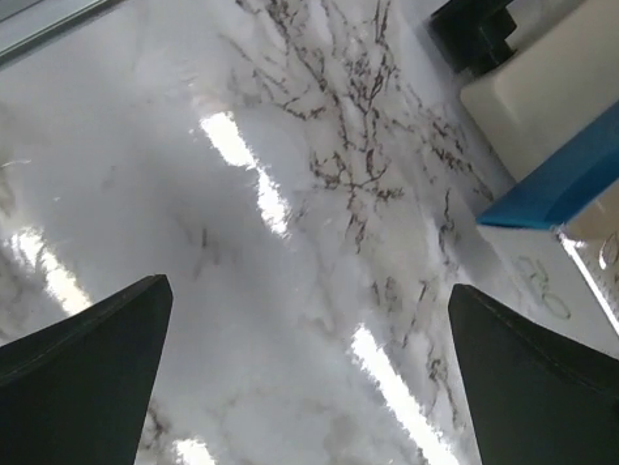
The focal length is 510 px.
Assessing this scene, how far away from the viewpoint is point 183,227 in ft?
0.611

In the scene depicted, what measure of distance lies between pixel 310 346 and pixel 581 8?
0.518 ft

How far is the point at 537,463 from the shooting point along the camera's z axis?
0.285 feet

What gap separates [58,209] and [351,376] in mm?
124

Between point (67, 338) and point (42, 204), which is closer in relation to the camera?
point (67, 338)

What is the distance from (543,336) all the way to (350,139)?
0.379 ft

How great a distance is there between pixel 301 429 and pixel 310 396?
13 mm

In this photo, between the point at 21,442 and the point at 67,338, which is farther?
the point at 67,338

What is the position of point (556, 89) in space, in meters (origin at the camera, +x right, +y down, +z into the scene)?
(0.087, -0.050, 0.176)

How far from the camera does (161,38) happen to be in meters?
0.181

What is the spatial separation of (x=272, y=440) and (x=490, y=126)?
14.5 centimetres

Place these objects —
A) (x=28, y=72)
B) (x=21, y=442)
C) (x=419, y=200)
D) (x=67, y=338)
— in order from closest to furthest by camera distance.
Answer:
(x=21, y=442) → (x=67, y=338) → (x=28, y=72) → (x=419, y=200)

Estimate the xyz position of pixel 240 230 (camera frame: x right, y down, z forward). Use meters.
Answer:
(-0.025, -0.001, 0.190)

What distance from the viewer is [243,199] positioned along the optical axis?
0.621 feet

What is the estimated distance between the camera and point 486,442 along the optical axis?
0.383 ft

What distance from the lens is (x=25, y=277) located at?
0.178 meters

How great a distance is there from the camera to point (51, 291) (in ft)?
0.591

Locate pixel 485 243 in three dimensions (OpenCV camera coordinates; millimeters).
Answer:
(72, 5, 207)

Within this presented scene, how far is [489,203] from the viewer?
206 millimetres

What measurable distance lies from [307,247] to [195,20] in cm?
9.1

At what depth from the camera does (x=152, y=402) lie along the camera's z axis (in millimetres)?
189

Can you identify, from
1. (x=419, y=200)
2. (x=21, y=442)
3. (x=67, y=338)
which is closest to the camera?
(x=21, y=442)

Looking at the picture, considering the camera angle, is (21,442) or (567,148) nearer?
(21,442)
